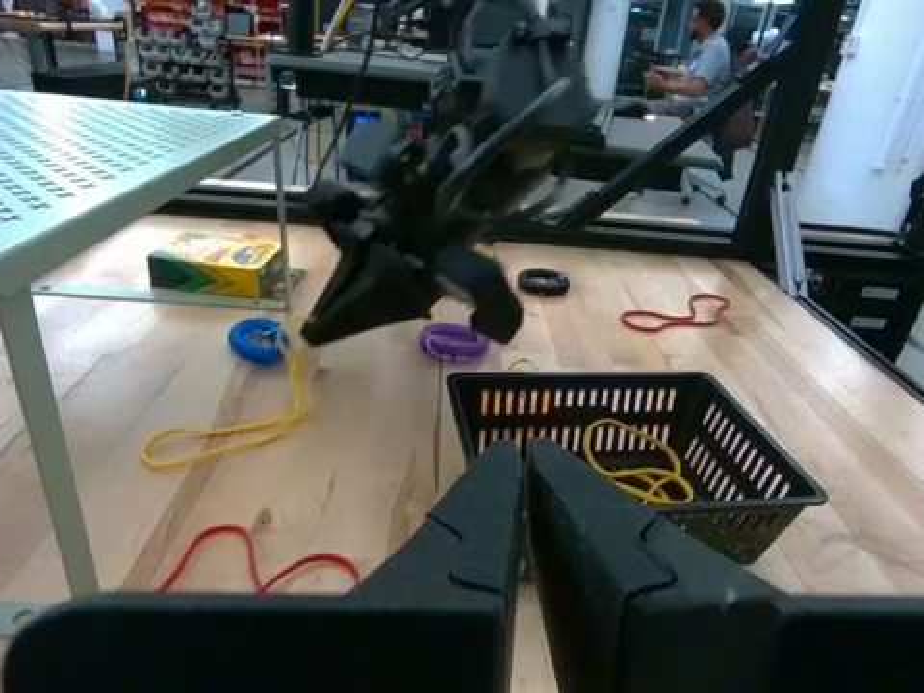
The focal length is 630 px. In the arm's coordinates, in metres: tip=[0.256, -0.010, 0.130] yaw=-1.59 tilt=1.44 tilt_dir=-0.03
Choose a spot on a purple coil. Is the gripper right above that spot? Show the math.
Purple coil: at (451, 343)
Going straight down, the gripper lands: below the image
Error right in the image ≈ -0.010 m
Error up in the image ≈ 0.339 m
Image right, in the arm's axes = (cos(yaw), sin(yaw)) = (cos(-1.59), sin(-1.59)) = (-0.019, -1.000)
Image up, in the arm's axes = (-sin(yaw), cos(yaw)) = (1.000, -0.019)
Move = error right × image right + error up × image up = -0.010 × (-0.019, -1.000) + 0.339 × (1.000, -0.019) = (0.339, 0.004) m
Goal = tip + move = (0.256, -0.010) + (0.339, 0.004) = (0.595, -0.006) m
Length of the move = √(0.339² + 0.004²) = 0.339 m
Lined up (within 0.02 m)? 0.339 ≥ 0.02, so no
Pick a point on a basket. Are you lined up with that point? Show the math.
Basket: at (703, 439)
Going straight down, the gripper lands: below the image
Error right in the image ≈ 0.135 m
Error up in the image ≈ 0.203 m
Image right, in the arm's axes = (cos(yaw), sin(yaw)) = (cos(-1.59), sin(-1.59)) = (-0.019, -1.000)
Image up, in the arm's axes = (-sin(yaw), cos(yaw)) = (1.000, -0.019)
Move = error right × image right + error up × image up = 0.135 × (-0.019, -1.000) + 0.203 × (1.000, -0.019) = (0.200, -0.139) m
Goal = tip + move = (0.256, -0.010) + (0.200, -0.139) = (0.456, -0.149) m
Length of the move = √(0.200² + (-0.139)²) = 0.244 m
Lined up (within 0.02 m)? 0.244 ≥ 0.02, so no
